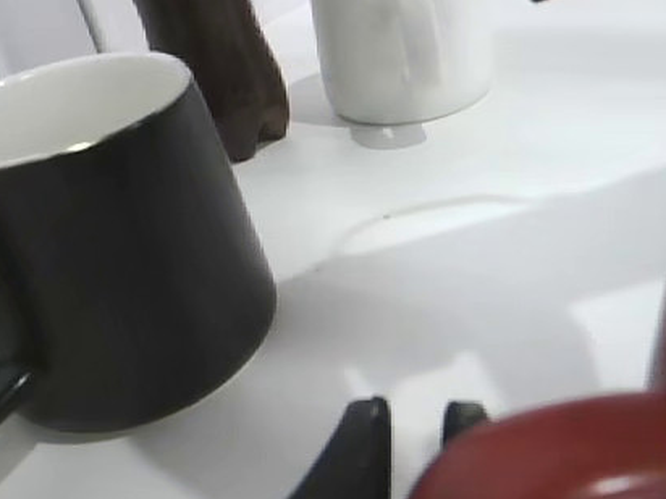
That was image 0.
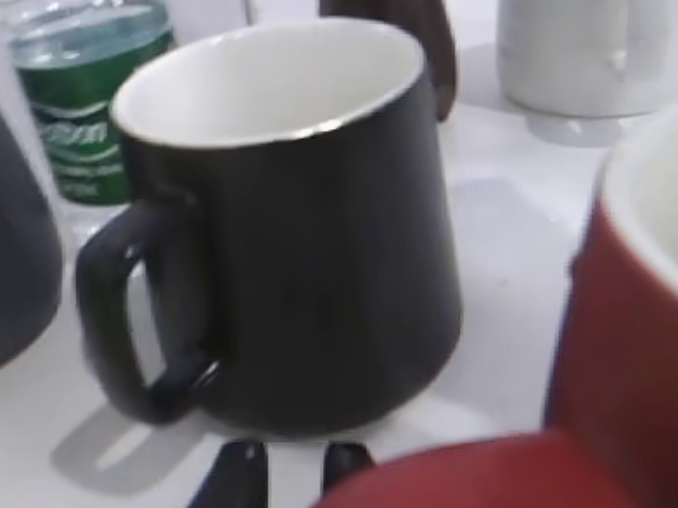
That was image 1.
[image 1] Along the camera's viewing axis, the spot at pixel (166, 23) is 11 inches out.
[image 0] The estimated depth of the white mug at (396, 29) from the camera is 14 inches.
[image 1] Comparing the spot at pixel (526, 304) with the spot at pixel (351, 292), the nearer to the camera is the spot at pixel (351, 292).
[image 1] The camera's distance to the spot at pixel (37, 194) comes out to 11 inches.
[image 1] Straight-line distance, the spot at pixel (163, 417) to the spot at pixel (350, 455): 4 inches.
